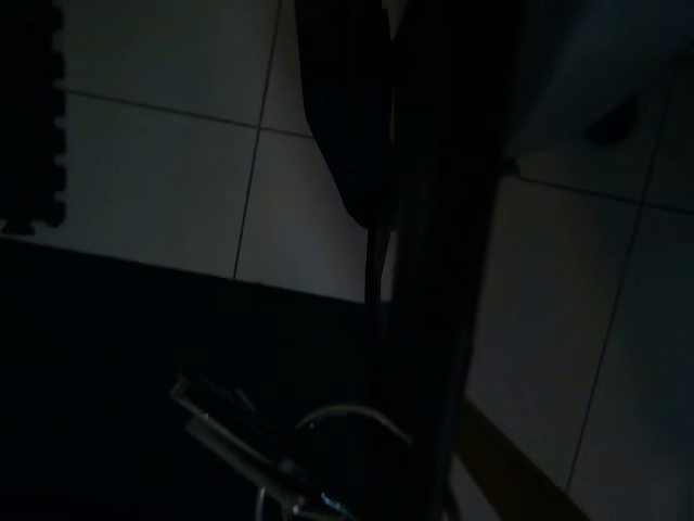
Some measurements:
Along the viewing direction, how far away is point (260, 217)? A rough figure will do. Approximately 66 centimeters
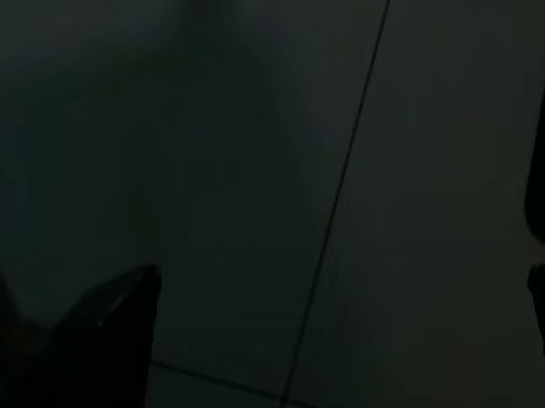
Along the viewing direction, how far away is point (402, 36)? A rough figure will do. Approximately 78 centimeters
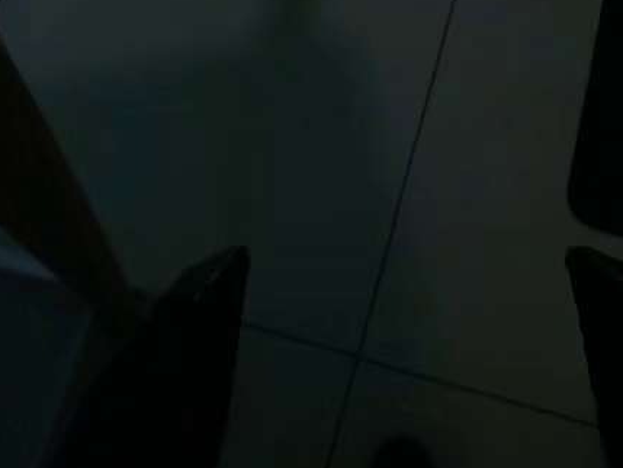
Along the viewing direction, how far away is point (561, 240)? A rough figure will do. Approximately 68 centimeters
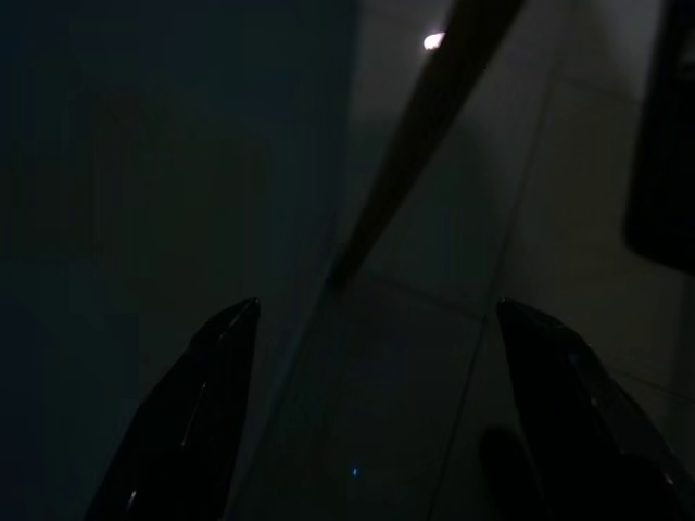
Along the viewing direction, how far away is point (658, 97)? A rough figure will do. Approximately 92 centimeters
